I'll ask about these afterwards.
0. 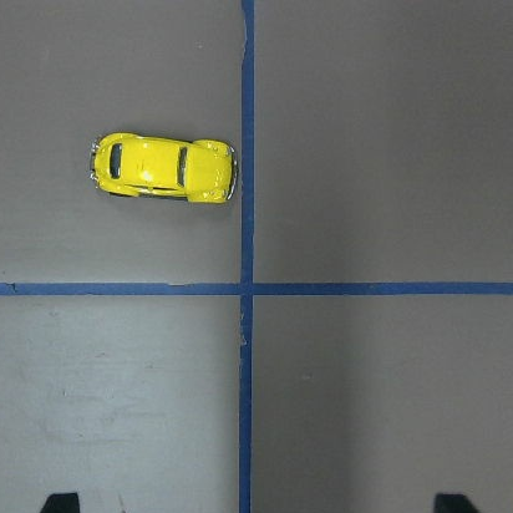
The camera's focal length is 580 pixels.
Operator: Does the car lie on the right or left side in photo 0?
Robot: Left.
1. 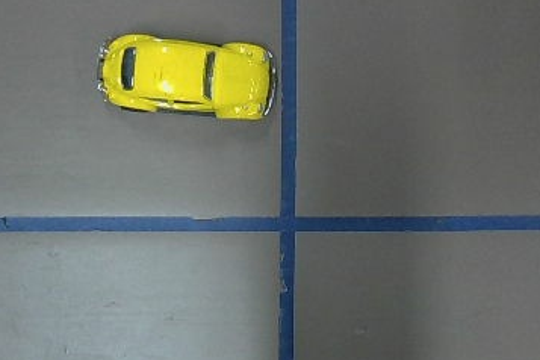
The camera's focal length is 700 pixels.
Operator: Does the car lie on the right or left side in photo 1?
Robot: Left.
